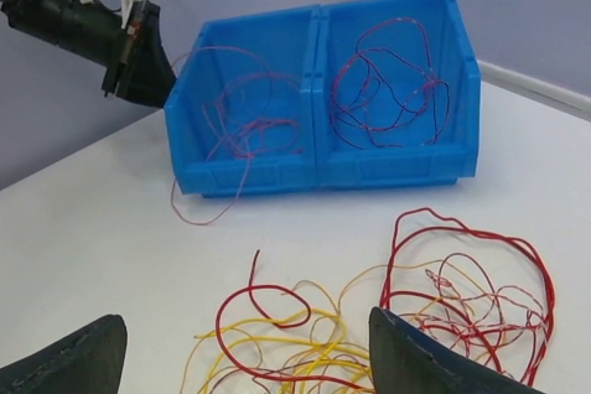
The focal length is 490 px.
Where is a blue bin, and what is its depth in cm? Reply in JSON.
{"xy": [283, 36], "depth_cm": 61.9}
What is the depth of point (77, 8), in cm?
49.0
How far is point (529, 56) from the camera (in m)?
0.602
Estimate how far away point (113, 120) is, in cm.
72.1
